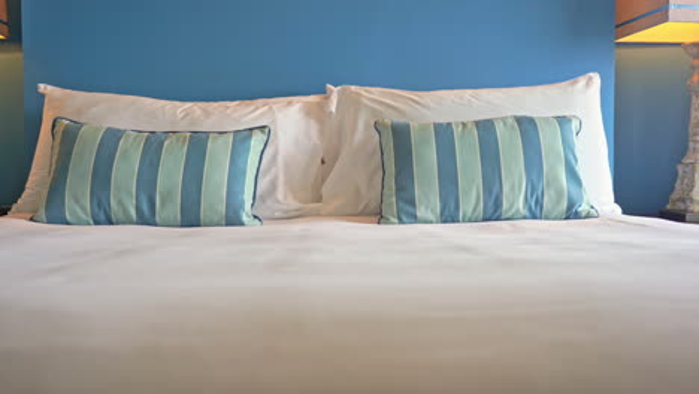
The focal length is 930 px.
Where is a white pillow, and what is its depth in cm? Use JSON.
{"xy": [162, 115], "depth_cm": 234.8}
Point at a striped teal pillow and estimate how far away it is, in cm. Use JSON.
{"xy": [153, 178], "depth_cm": 207.8}
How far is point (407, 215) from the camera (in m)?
2.063
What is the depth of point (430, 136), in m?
2.104
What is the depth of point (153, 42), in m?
2.652
